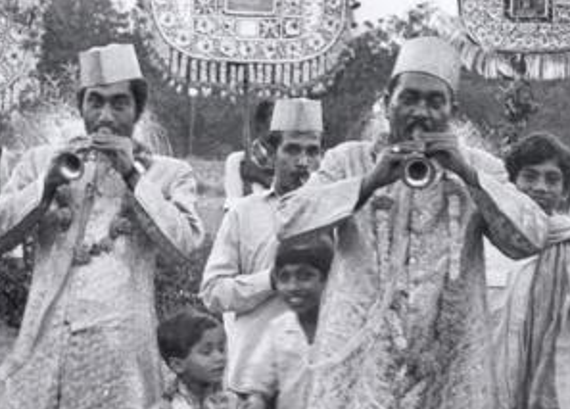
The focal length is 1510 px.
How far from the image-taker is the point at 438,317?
4.94m

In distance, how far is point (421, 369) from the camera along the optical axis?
4862mm

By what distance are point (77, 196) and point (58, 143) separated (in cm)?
22

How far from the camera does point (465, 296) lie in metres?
4.99

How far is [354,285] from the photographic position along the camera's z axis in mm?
5019

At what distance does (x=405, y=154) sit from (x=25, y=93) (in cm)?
656

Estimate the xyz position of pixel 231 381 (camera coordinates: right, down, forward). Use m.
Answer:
(-0.22, 0.71, 6.04)

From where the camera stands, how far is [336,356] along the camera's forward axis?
495cm

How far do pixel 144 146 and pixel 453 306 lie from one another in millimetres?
1568

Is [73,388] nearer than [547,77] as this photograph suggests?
Yes

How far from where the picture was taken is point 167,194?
19.5 feet

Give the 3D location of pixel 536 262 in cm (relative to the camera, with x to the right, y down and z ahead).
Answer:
(99, 23, 589)

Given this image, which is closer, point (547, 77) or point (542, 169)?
point (542, 169)

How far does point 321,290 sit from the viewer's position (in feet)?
19.3

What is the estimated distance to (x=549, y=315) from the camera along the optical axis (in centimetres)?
578

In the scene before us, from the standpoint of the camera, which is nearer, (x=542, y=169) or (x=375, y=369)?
(x=375, y=369)

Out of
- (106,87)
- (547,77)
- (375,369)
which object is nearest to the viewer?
(375,369)

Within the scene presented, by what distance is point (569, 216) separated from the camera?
20.1ft

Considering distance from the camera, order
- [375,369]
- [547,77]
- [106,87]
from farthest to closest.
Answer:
[547,77]
[106,87]
[375,369]

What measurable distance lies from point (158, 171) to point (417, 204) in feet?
4.26

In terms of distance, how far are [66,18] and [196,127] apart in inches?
314

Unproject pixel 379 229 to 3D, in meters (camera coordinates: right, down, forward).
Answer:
(0.32, 0.08, 5.04)

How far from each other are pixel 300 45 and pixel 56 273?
15.8ft
